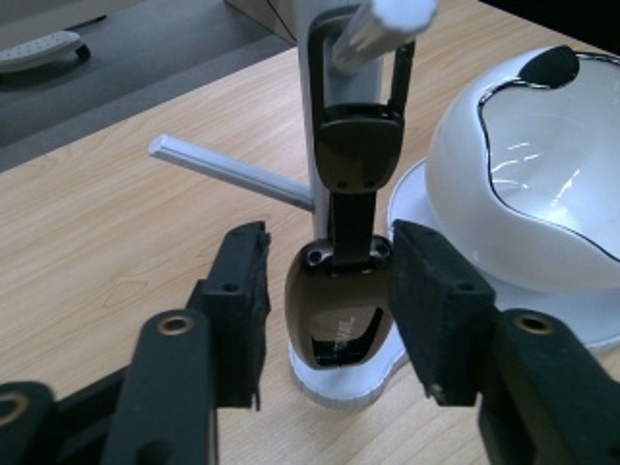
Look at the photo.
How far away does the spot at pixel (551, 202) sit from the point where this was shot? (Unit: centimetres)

28.1 cm

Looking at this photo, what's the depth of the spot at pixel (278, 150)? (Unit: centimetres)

35.7 cm

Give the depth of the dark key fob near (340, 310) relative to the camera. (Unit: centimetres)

14.2 cm

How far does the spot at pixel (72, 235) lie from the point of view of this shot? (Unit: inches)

12.0 in

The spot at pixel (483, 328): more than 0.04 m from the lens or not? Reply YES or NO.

YES

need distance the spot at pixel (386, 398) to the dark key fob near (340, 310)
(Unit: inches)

4.4 in

